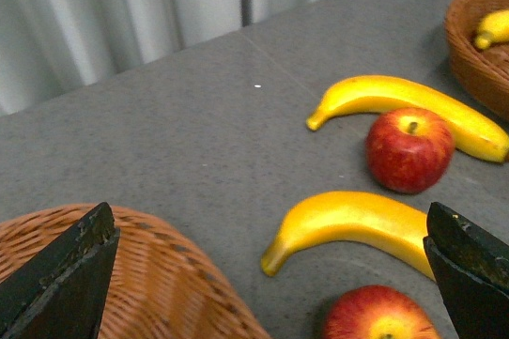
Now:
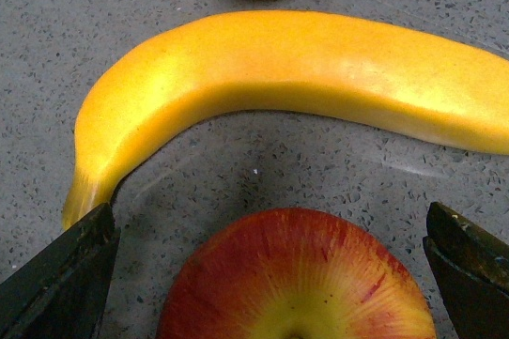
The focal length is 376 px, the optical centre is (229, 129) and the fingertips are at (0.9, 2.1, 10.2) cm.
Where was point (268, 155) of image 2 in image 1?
[373, 273]
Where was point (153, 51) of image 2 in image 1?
[337, 197]
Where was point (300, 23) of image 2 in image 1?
[413, 214]
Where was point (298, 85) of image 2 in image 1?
[404, 243]
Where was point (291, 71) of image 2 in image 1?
[403, 235]
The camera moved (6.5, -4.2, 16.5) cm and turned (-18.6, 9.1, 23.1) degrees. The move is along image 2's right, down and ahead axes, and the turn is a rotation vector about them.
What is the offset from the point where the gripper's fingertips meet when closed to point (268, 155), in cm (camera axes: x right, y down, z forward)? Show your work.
Same point in image 1: (373, 273)
Lens distortion: small
Corrected for the turn = (373, 273) rotated by (18.6, -9.1, -23.1) degrees = (321, 94)
Disparity in y = 94 - 155 = -61 px
Pixels from centre = 94 - 129 = -35 px
Depth = (focal length × move down - pixels from centre × move ahead) / disparity = (376 × (-4.2) - (-35) × 16.5) / (-61) = (-1579.2 - (-577.5)) / (-61) = -1001.7 / (-61) = 16.4 cm
Right of the camera = (x - centre x) × depth / focal length = (268 - 229) × 16.4 / 376 = 1.7 cm
Down from the camera = (y - centre y) × depth / focal length = (155 - 129) × 16.4 / 376 = 1.1 cm
From the fingertips = (right, down, depth) - fingertips = (1.7, 1.1, 16.4) - (0.9, 2.1, 10.2) = (0.8, -1.0, 6.2) cm
Between the fingers? no
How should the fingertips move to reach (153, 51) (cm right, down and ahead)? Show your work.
Same point in image 1: (337, 197)
Lens distortion: small
Corrected for the turn = (337, 197) rotated by (18.6, -9.1, -23.1) degrees = (270, 42)
Disparity in x = 270 - 153 = 117 px
Pixels from centre = 270 - 229 = 41 px
Depth = (focal length × move right - pixels from centre × move ahead) / disparity = (376 × 6.5 - 41 × 16.5) / 117 = (2444 - 676.5) / 117 = 1767.5 / 117 = 15.1 cm
Right of the camera = (x - centre x) × depth / focal length = (153 - 229) × 15.1 / 376 = -3.1 cm
Down from the camera = (y - centre y) × depth / focal length = (51 - 129) × 15.1 / 376 = -3.1 cm
From the fingertips = (right, down, depth) - fingertips = (-3.1, -3.1, 15.1) - (0.9, 2.1, 10.2) = (-4.0, -5.2, 4.9) cm
Between the fingers? no
